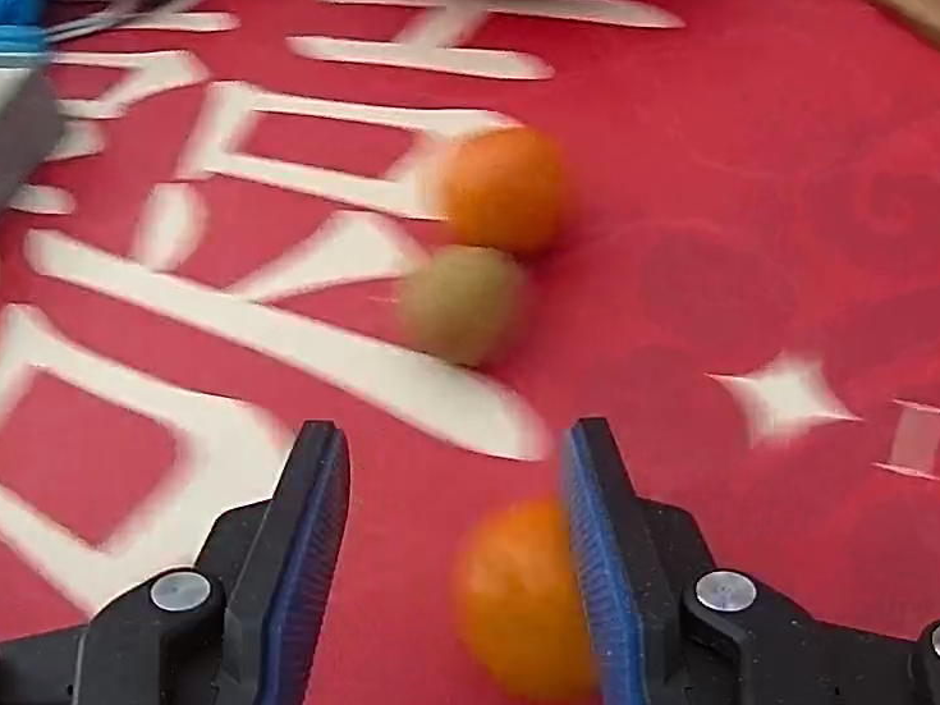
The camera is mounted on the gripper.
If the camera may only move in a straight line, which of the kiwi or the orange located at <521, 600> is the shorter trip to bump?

the orange

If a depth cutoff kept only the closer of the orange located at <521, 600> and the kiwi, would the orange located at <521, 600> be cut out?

no

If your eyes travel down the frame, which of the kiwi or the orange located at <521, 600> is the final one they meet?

the orange

